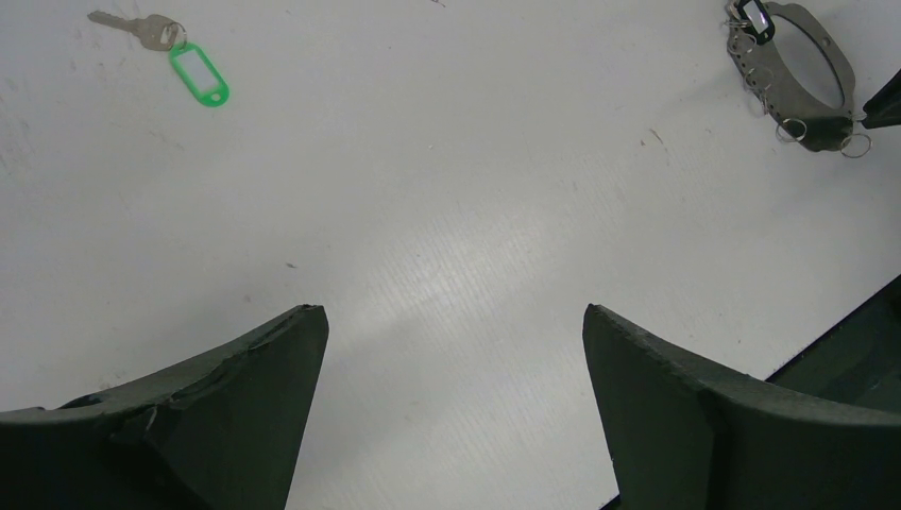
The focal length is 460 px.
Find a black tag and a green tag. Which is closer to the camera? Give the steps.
Black tag: pixel (755, 29), depth ~ 43.3 cm
Green tag: pixel (192, 64), depth ~ 31.8 cm
Depths: 31.8 < 43.3
Closer to the camera: green tag
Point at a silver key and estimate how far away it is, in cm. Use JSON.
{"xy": [151, 27], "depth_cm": 31.5}
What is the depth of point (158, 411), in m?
0.07
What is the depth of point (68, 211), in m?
0.29
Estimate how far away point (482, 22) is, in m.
0.37
